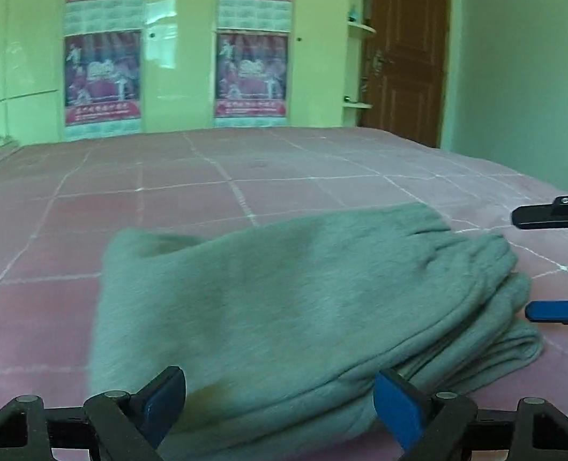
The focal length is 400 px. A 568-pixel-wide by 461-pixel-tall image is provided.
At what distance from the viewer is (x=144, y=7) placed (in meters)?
1.616

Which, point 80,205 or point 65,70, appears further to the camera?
point 65,70

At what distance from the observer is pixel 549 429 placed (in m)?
0.073

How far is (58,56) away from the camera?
1538 mm

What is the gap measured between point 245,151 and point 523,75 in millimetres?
2286

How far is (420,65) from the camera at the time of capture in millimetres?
2749

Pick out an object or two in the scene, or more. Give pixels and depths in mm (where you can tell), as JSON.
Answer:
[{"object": "folded grey pants", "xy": [297, 305]}, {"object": "pink bedspread", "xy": [13, 252], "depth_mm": 421}]

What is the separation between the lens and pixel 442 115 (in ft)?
9.844

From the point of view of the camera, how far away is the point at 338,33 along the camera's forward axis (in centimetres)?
203.0

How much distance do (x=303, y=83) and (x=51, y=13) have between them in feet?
4.384

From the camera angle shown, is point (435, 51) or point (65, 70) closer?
point (65, 70)

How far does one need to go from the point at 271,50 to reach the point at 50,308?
191.4 cm

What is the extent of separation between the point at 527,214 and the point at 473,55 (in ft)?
10.009

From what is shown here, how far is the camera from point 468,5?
8.351 feet

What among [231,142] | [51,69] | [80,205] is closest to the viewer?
[80,205]

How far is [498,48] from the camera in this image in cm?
240.2

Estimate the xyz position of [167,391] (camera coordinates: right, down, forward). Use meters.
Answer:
(-0.037, 0.050, 0.116)

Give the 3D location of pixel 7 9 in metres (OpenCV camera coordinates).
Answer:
(-1.259, -1.082, 1.333)
